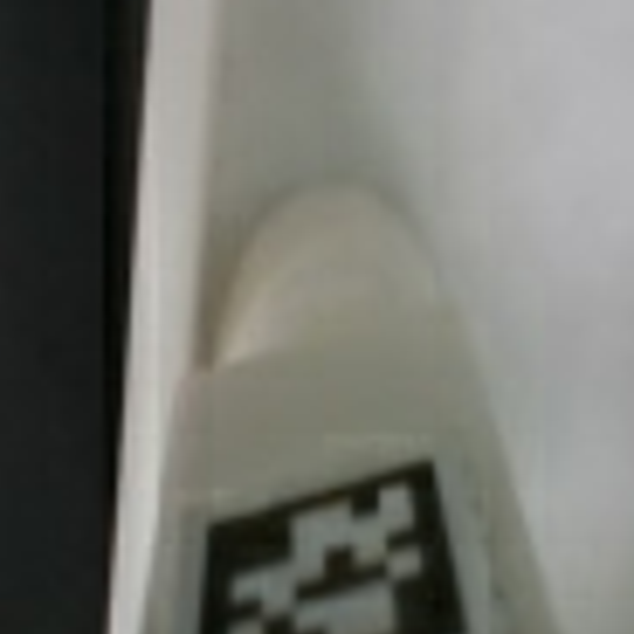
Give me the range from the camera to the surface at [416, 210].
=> about 14.7 centimetres
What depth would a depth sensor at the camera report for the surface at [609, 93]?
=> about 14.5 centimetres
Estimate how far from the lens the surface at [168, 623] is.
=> about 8.3 centimetres
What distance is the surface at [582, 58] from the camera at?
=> about 14.4 centimetres
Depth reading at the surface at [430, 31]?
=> about 14.3 centimetres
